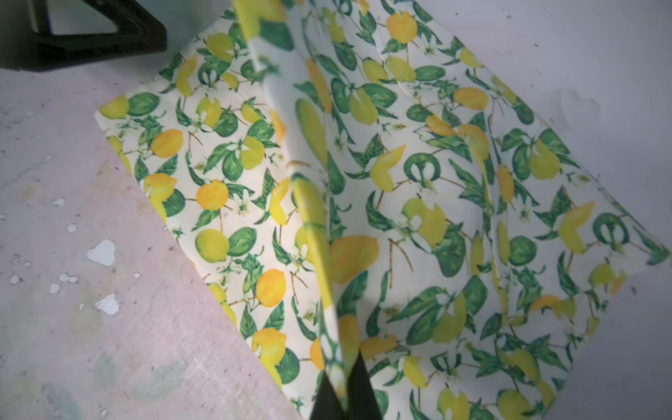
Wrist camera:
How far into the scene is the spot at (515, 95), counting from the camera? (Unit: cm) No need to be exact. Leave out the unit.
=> 19
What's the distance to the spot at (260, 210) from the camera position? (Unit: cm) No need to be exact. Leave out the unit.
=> 17
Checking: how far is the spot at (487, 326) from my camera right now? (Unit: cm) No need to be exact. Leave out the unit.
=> 15
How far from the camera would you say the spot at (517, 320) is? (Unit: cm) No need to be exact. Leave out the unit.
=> 16
